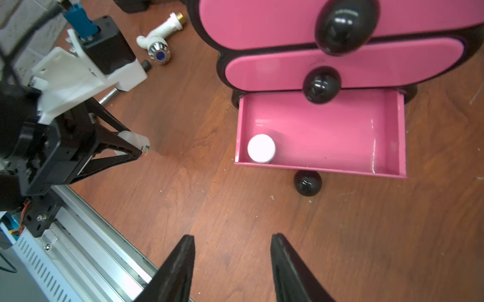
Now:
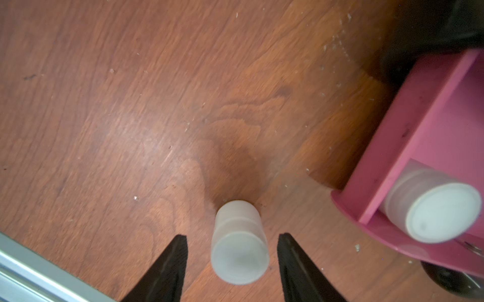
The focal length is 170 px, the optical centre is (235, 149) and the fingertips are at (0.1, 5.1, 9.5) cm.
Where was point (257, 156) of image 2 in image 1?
[209, 159]
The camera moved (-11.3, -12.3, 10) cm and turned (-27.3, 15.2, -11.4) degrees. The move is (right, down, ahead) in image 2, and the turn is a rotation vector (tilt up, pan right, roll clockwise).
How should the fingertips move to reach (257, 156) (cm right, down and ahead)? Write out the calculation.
In image 1: (209, 159)
Lens distortion: small
With the camera's turn undone = (209, 159) rotated by (27.3, -15.2, 11.4) degrees = (161, 59)
Parallax in y = 59 - 156 = -97 px
Pixels from centre = 59 - 149 = -90 px
Depth = (focal length * move down - pixels from centre * move ahead) / parallax = (170 * (-12.3) - (-90) * 10) / (-97) = (-2091 - (-900)) / (-97) = -1191 / (-97) = 12.3 cm
Right of the camera = (x - centre x) * depth / focal length = (257 - 235) * 12.3 / 170 = 1.6 cm
Down from the camera = (y - centre y) * depth / focal length = (156 - 149) * 12.3 / 170 = 0.5 cm
From the fingertips = (right, down, depth) - fingertips = (1.6, 0.5, 12.3) - (0.1, 5.1, 9.5) = (1.5, -4.6, 2.8) cm
Would the fingertips close on that exact spot? no
